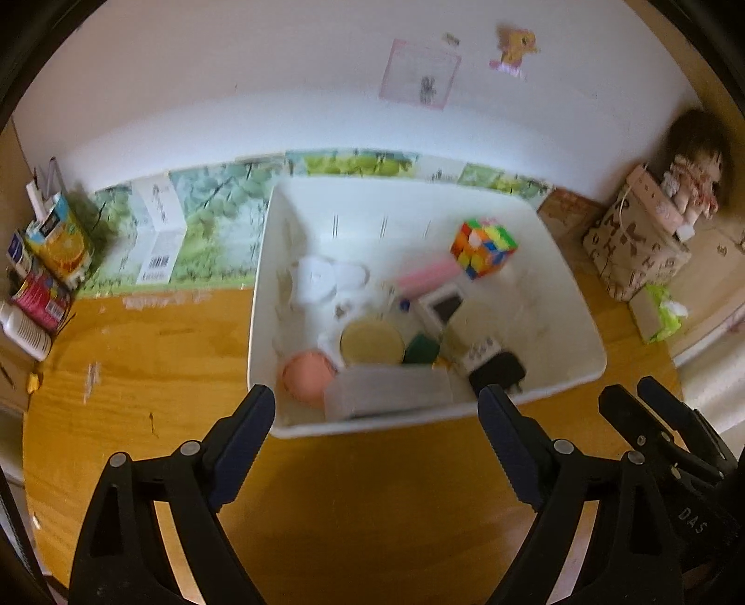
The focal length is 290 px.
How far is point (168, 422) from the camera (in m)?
0.21
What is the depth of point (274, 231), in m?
0.25
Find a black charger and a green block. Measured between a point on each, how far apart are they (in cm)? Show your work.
Black charger: pixel (498, 372), depth ~ 25.8 cm
Green block: pixel (421, 349), depth ~ 24.1 cm
Gap across the image ~ 8.6 cm
Depth gap = 25.8 - 24.1 = 1.7 cm
Straight-line distance = sqrt(gap across the image**2 + depth gap**2) = sqrt(8.6**2 + 1.7**2) = 8.8 cm
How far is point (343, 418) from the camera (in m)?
0.17
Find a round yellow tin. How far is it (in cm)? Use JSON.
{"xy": [371, 343], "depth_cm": 22.7}
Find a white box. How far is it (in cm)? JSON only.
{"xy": [302, 213], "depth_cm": 30.6}
